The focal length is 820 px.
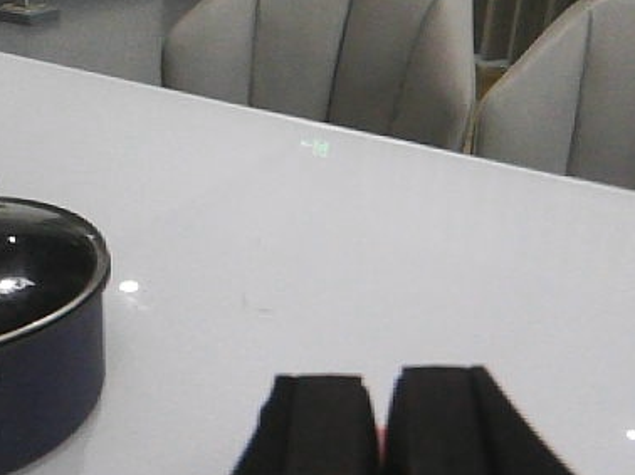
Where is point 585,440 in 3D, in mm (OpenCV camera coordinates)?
(160, 121, 488)

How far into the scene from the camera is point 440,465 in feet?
0.307

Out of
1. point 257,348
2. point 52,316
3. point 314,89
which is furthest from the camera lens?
point 314,89

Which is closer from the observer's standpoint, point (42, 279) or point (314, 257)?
point (42, 279)

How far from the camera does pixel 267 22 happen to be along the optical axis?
123.9cm

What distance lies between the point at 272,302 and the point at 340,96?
2.276 ft

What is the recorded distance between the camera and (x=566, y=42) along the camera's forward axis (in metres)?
1.067

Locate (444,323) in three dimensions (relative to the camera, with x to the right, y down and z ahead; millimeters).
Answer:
(92, 62, 594)

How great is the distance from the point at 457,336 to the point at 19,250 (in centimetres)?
29.3

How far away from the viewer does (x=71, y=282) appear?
45.4 cm

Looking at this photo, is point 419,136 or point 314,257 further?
point 419,136

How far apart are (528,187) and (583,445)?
15.26 inches

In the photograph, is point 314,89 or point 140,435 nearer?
point 140,435

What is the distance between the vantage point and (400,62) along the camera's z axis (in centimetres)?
116.7

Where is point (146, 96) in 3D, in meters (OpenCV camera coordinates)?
(-0.207, -0.172, 1.014)

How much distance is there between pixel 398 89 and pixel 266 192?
1.487 feet

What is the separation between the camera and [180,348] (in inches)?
21.84

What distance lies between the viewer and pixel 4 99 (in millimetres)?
973

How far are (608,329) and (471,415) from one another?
531 mm

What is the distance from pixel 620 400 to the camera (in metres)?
0.524

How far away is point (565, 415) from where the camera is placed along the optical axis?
0.508 m

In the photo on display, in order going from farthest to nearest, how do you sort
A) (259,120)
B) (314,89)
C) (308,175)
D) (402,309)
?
(314,89)
(259,120)
(308,175)
(402,309)

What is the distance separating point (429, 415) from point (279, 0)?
46.92 inches
